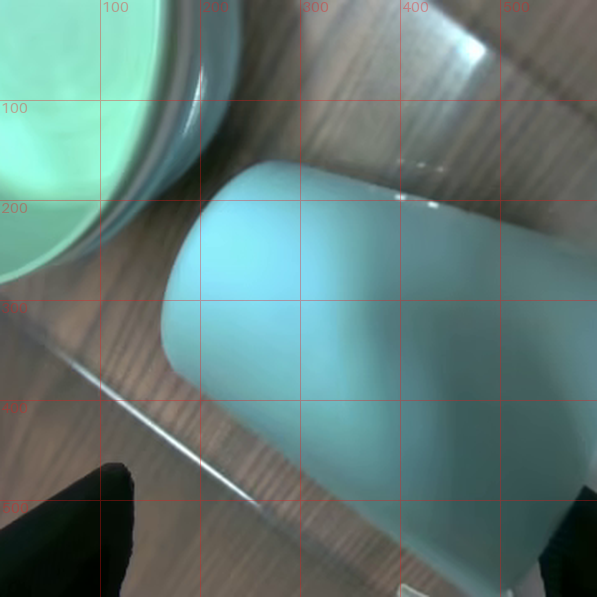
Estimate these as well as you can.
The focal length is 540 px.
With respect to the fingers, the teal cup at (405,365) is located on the right.
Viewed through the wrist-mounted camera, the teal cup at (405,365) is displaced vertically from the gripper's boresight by 2 cm up.
